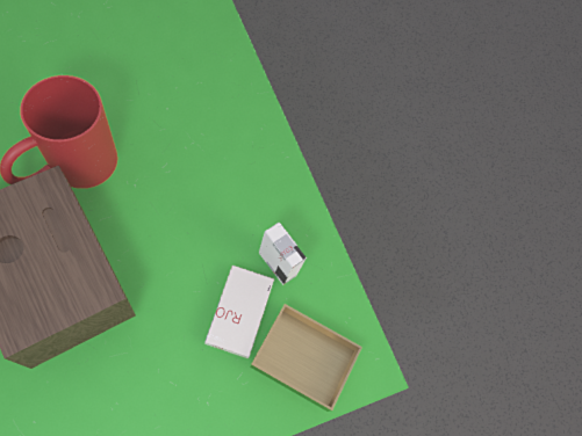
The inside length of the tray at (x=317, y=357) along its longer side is 79 mm.
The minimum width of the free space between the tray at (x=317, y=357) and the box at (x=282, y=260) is 24 mm.
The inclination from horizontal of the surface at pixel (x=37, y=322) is 0°.
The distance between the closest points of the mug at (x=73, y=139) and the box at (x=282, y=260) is 175 mm.
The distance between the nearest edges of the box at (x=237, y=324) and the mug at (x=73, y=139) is 162 mm.
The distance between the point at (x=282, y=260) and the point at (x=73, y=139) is 213 mm.
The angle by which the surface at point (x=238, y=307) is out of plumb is 90°.
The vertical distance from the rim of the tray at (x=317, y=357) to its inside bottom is 18 mm.
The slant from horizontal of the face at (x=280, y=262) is 89°.
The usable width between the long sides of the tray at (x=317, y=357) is 61 mm.
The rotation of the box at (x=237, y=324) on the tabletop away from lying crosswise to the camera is 74°.
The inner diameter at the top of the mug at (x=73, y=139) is 66 mm.
